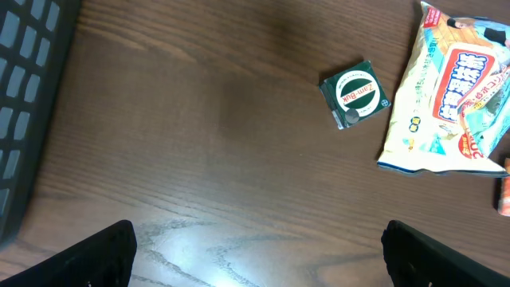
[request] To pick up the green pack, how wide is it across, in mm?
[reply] 65 millimeters
